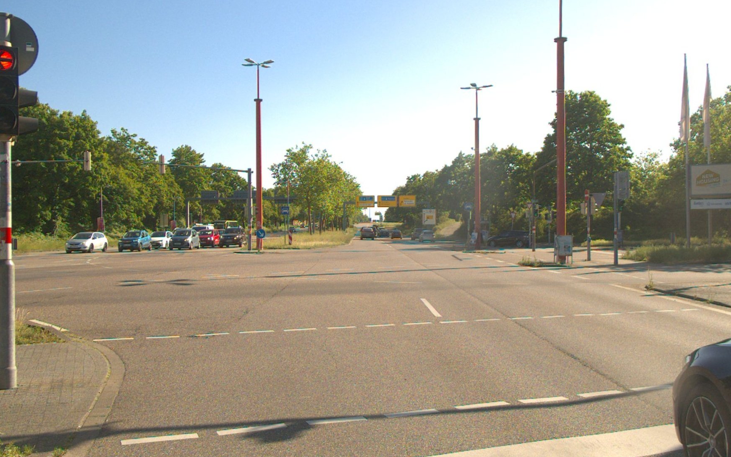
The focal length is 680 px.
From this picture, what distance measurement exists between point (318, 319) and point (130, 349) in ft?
12.1

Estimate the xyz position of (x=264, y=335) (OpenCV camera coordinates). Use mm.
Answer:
(-1499, 1513, 10079)

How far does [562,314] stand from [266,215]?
106 ft

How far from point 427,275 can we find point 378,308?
363 inches

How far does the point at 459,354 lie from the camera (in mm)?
8714

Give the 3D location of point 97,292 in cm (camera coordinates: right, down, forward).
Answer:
(-648, 147, 1633)

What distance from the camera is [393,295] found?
15842 mm

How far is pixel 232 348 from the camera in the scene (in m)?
9.02

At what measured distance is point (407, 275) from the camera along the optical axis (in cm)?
2272

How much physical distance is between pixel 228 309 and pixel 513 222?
68.3 metres

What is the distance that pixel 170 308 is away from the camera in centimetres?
1319

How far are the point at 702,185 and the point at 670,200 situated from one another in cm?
3773

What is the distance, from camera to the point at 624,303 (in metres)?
14.6

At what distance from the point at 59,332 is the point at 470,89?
160 ft

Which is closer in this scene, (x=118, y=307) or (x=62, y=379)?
(x=62, y=379)

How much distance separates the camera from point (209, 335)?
10111 mm

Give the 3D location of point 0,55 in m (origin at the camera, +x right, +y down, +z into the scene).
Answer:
(-3.43, -1.54, 6.33)

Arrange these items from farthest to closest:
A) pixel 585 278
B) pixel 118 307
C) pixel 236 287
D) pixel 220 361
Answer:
pixel 585 278
pixel 236 287
pixel 118 307
pixel 220 361

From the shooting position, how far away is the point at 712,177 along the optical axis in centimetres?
3484

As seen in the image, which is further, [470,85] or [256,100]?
[470,85]

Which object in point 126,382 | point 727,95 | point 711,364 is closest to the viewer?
point 711,364

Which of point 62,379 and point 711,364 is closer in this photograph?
point 711,364

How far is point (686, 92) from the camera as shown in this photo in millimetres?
35147
